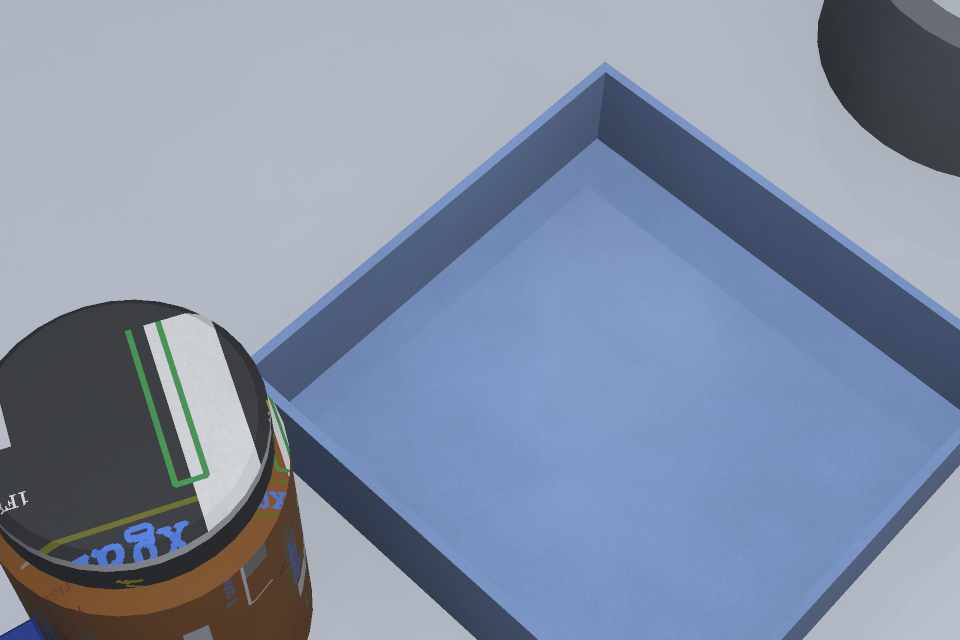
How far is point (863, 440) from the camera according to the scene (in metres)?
0.426

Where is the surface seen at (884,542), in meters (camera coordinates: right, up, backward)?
(0.096, -0.053, -0.405)

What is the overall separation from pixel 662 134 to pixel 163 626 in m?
0.196

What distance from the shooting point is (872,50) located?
459 millimetres

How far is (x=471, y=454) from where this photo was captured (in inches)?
16.58

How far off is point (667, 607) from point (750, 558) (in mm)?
24

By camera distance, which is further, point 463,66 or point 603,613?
point 463,66

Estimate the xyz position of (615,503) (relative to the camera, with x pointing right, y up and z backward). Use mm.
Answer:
(33, -45, -415)

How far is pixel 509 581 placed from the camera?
0.404 meters

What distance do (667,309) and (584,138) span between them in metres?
0.055

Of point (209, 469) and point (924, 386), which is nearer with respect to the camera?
point (209, 469)

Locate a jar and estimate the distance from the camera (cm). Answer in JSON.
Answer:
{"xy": [147, 482], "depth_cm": 31.0}

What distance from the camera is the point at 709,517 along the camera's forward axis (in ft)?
1.357

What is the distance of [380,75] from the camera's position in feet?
1.597

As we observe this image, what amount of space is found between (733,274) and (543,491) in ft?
0.268

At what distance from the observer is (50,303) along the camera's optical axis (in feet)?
1.459

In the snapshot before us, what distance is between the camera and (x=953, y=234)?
1.517 ft
